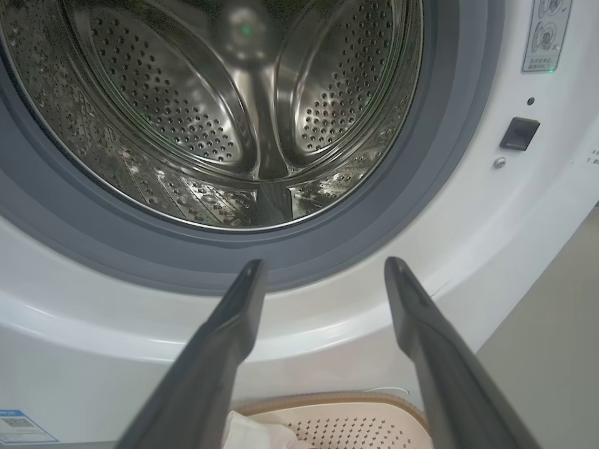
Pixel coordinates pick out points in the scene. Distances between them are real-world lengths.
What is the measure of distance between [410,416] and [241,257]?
0.911ft

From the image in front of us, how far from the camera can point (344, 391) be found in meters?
0.364

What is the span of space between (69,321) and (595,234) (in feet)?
4.650

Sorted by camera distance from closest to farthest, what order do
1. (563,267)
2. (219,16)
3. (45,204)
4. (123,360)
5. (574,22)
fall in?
(574,22) → (45,204) → (123,360) → (219,16) → (563,267)

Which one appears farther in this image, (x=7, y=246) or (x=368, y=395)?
(x=368, y=395)

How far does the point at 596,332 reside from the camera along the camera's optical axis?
634mm

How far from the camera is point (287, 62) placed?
448mm

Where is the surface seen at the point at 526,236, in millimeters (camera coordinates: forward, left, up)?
(236, -191, -11)

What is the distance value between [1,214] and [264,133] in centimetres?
38.8

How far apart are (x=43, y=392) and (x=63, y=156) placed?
0.250m

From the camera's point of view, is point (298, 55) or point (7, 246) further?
point (298, 55)

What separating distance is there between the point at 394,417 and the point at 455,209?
0.905ft

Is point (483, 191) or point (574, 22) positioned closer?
point (574, 22)

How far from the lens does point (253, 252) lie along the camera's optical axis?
0.920ft

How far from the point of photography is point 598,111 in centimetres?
17.2

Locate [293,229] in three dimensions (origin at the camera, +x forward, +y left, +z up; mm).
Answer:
(297, 5, -5)

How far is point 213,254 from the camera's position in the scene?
0.908 ft

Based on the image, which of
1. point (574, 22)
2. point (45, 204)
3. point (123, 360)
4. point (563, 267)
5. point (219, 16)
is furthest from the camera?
point (563, 267)

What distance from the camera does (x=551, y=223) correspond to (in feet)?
0.752

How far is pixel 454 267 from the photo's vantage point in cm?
26.3

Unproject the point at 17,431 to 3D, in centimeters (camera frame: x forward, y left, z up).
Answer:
(38.4, 35.1, -25.8)

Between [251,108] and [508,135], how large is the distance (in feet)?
1.346

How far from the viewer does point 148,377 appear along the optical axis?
0.310 meters
